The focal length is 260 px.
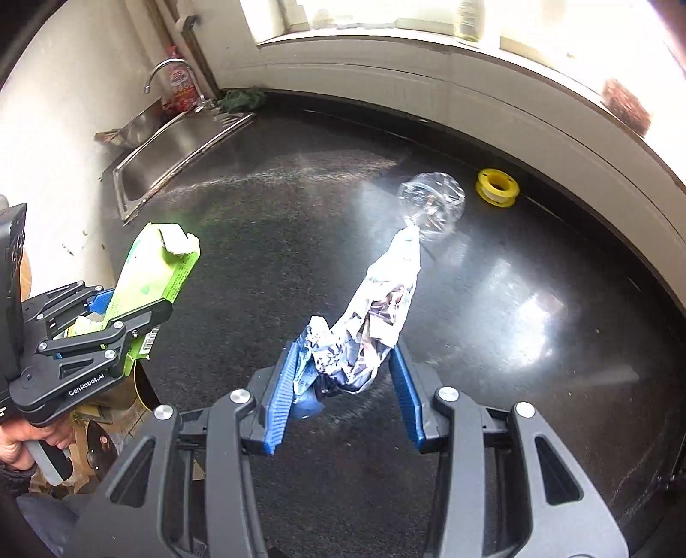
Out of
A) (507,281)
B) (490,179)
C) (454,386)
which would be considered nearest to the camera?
(454,386)

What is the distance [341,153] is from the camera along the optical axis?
380 millimetres

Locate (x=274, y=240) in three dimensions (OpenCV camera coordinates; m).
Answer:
(-0.086, -0.050, 0.311)

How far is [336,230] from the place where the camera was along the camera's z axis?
0.304m

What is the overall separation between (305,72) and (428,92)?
273 mm

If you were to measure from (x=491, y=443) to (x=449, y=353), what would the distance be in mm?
169

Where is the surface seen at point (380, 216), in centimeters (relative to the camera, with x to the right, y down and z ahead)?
(4.2, -7.7, 30.6)

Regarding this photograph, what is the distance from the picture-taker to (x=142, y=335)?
0.141 meters

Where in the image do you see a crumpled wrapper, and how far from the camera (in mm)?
(377,318), 121 mm

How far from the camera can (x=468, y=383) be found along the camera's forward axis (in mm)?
205

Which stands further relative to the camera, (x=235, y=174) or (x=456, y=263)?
(x=235, y=174)

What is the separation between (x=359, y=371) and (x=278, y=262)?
0.214 metres

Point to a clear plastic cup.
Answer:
(433,206)

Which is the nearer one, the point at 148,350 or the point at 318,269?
the point at 148,350

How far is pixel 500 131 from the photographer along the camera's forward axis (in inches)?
10.49

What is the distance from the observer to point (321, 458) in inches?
7.56

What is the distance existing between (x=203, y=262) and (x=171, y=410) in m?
0.295

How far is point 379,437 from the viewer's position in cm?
19.6

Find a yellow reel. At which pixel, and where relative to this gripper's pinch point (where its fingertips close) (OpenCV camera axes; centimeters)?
(497, 187), offset (20.9, -16.5, 17.1)

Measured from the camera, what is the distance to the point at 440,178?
10.74 inches
